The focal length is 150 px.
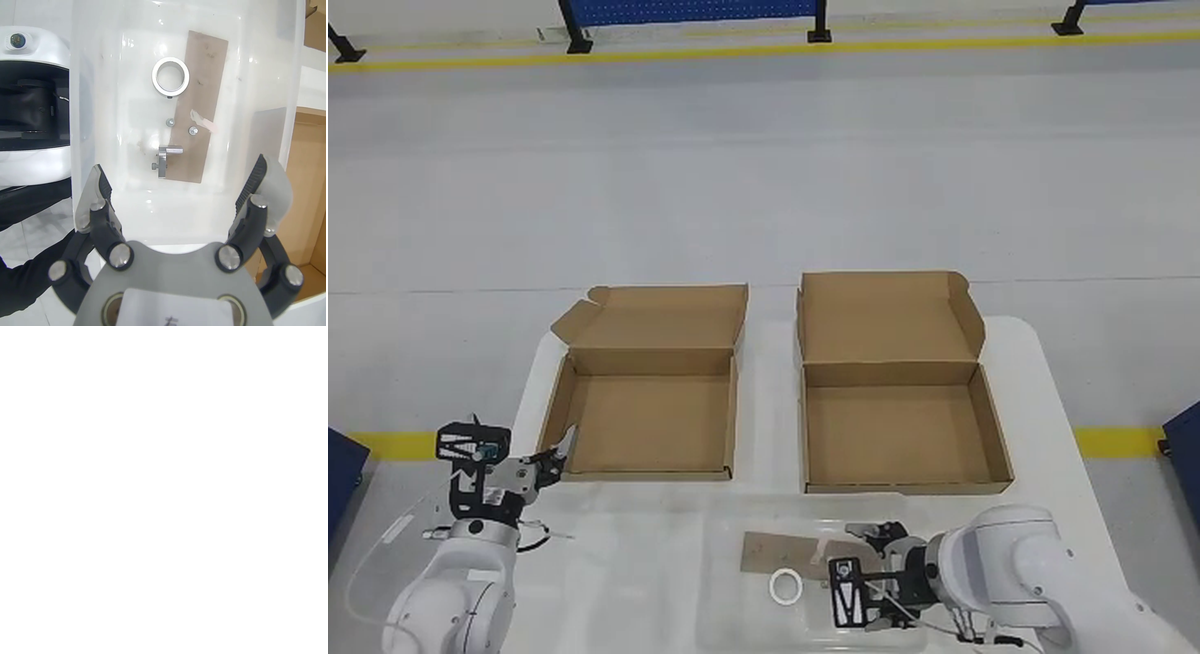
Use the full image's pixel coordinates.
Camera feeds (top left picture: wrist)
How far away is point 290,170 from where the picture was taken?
0.242 meters

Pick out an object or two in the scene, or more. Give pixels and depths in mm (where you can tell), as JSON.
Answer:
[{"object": "clear tray", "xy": [93, 108]}, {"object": "metal bracket", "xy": [163, 160], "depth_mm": 219}, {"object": "metal ring", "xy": [170, 77]}]

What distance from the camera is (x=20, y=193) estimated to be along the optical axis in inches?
23.01

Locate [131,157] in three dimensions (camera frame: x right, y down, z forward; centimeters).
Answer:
(-4.4, -0.9, 22.1)

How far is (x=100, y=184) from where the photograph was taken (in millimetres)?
102

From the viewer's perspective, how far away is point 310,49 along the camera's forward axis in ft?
0.665

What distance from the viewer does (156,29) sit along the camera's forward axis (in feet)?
0.603

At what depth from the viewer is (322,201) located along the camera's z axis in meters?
0.266

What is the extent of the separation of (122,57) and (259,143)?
231 millimetres

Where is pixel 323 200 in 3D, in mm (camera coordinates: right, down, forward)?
(324, 76, 265)

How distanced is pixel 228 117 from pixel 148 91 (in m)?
0.128

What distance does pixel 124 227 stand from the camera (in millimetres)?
246

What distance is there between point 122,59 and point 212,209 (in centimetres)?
26.7

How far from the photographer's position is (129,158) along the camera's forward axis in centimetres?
22.1

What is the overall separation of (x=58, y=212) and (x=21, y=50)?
89.7 centimetres

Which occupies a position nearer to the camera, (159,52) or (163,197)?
(159,52)

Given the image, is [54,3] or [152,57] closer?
[152,57]
